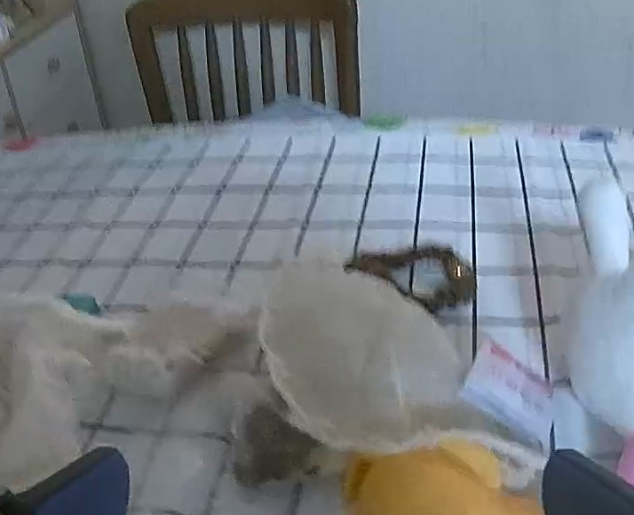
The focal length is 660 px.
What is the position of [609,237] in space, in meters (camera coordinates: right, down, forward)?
(0.125, -0.010, 0.265)

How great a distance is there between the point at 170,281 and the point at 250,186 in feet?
0.399

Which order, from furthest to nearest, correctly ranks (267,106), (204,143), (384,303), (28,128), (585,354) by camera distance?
(267,106) → (28,128) → (204,143) → (384,303) → (585,354)

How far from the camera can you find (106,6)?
121.1 cm

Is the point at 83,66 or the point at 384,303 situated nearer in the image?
the point at 384,303

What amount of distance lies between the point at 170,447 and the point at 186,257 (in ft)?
0.538

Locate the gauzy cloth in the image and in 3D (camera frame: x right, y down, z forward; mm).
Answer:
(363, 362), at (20, 46, 287)

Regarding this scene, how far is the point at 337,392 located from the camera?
28.3 centimetres

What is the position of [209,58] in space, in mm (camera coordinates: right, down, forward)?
(-205, -378, 1202)

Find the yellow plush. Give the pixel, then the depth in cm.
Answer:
[443, 504], 23.7 cm

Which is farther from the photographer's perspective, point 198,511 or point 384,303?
point 384,303

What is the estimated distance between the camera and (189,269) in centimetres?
43.4

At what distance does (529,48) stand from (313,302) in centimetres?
102.7

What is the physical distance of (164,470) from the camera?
29.8cm

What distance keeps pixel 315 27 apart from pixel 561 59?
478 mm

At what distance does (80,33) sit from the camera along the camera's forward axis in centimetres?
123.5

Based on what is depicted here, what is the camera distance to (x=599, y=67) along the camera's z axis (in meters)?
1.165

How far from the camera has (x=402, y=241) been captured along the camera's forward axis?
43.1 cm

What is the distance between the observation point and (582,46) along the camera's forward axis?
3.760ft
